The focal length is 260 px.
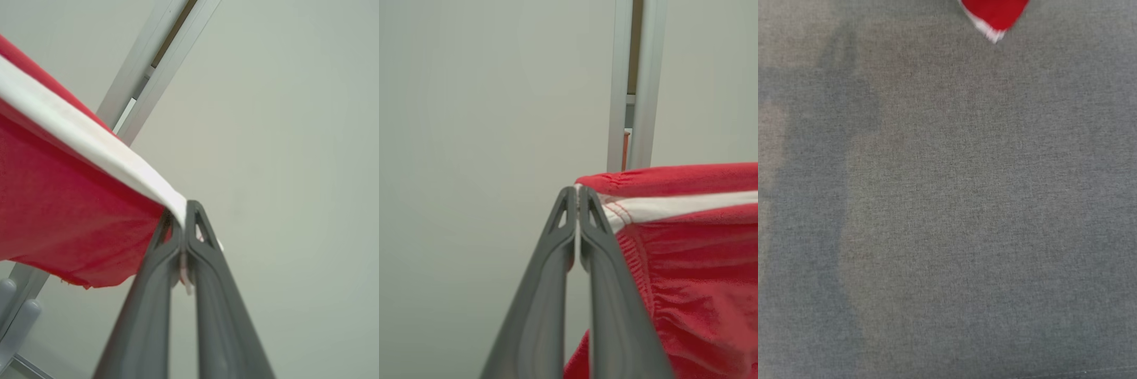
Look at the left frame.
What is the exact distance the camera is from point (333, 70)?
1.408ft

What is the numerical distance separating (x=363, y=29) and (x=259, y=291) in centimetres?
48.4

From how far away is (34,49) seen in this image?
1.417 ft

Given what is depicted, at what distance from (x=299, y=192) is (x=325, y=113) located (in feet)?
0.45

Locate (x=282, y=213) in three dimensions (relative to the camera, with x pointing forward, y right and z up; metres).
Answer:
(0.476, 0.167, -0.044)

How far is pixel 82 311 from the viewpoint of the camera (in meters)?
0.53

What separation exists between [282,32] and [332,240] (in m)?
0.37

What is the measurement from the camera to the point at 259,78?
43.2cm

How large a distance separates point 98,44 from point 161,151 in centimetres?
21.2

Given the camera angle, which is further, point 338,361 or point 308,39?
point 338,361

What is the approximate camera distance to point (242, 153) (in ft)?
1.50

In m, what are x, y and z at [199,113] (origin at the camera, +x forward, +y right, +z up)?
(0.444, 0.016, 0.130)

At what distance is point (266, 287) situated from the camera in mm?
507

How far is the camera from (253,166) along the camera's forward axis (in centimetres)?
46.1

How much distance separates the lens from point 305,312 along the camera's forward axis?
516mm

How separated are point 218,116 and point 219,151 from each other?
0.199 ft

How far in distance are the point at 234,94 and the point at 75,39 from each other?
28.9 cm

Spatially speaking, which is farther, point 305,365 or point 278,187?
point 305,365

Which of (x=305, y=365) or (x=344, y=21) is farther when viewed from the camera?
(x=305, y=365)

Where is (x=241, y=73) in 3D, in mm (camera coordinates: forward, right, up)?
(431, 86, 192)

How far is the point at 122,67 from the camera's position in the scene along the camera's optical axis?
0.43 meters
